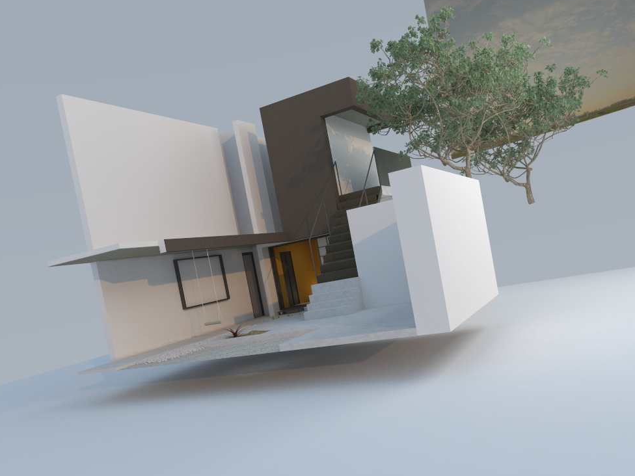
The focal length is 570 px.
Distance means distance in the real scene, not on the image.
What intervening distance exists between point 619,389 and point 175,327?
10.6m

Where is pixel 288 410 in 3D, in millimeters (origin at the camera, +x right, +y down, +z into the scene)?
(-401, 2383, 7757)

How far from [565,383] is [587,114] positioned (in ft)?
62.1

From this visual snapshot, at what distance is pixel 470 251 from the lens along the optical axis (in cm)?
1002

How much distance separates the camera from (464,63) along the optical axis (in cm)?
1228

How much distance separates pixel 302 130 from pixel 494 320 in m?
7.16

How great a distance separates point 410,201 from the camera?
26.8ft

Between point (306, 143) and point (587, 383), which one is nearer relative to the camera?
point (587, 383)

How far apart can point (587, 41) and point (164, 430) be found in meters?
21.7

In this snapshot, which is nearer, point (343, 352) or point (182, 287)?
point (343, 352)

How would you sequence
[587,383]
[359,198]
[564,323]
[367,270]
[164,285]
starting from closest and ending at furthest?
[587,383], [564,323], [367,270], [164,285], [359,198]

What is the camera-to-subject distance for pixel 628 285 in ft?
46.4

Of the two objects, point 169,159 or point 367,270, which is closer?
point 367,270

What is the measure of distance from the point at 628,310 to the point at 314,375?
5998mm

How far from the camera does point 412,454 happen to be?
5.17m

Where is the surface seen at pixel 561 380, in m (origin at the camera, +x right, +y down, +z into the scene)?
(2.92, 1.70, 6.75)

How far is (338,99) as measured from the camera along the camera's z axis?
15271mm

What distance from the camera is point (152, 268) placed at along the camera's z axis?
13.8 meters

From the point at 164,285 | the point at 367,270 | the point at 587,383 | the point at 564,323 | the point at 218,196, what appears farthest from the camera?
the point at 218,196

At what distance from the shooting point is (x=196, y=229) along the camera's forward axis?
15660mm

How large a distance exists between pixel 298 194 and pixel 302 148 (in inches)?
47.8

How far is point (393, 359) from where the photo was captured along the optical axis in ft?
33.3

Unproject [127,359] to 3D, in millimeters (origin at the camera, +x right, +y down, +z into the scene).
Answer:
(-4048, 2581, 12048)
